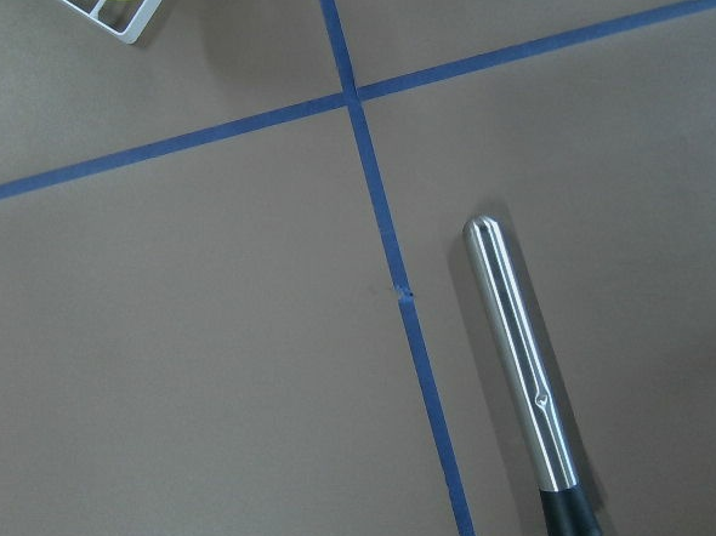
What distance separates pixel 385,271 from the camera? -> Approximately 37.0 cm.
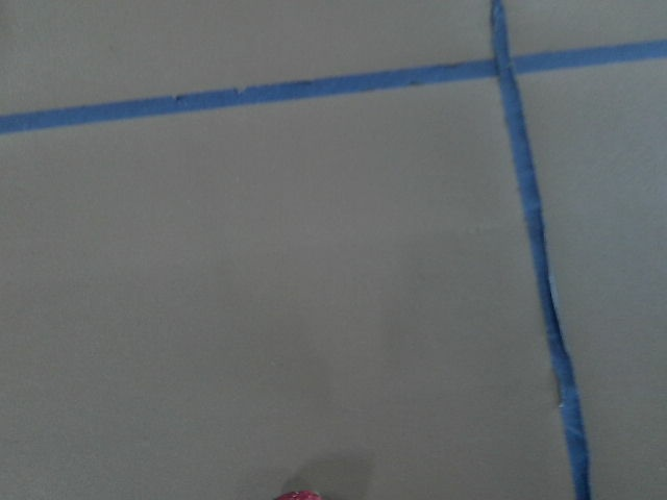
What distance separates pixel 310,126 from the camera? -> Approximately 24.1 cm.
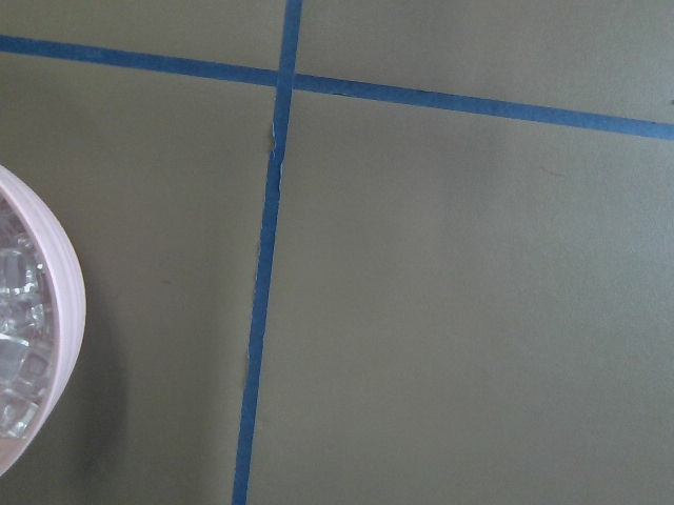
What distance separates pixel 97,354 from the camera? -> Approximately 32.1 cm.
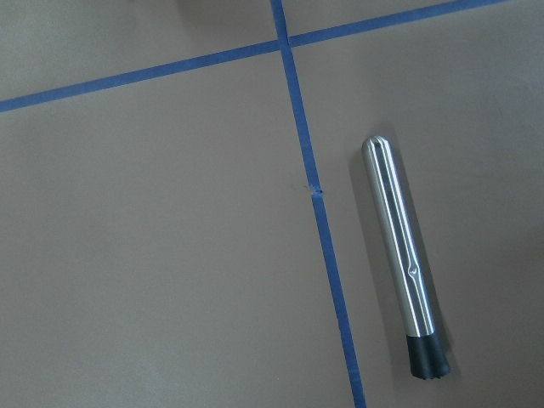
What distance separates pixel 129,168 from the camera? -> Approximately 35.9 cm.
